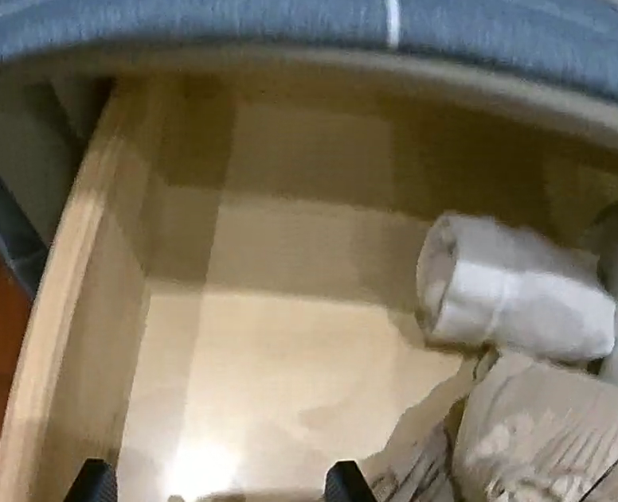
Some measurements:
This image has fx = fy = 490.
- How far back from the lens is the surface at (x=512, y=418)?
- 158 millimetres from the camera.
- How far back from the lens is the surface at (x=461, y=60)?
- 121 millimetres from the camera.
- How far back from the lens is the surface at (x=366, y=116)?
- 304 millimetres from the camera.
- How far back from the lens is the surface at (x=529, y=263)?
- 206 millimetres from the camera.
